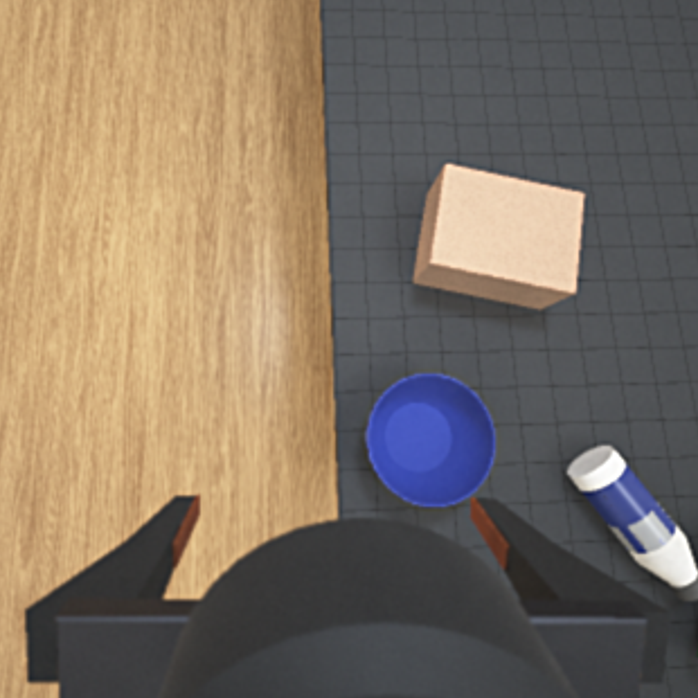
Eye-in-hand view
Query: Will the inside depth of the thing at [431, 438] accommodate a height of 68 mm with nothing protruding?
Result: no
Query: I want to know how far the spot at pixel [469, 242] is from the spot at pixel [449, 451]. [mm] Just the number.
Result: 198
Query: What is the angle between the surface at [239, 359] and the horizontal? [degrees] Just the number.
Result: 0
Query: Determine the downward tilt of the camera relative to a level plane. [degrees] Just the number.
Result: 79
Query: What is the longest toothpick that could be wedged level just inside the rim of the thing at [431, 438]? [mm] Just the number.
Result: 110
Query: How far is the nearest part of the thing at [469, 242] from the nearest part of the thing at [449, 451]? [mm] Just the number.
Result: 96
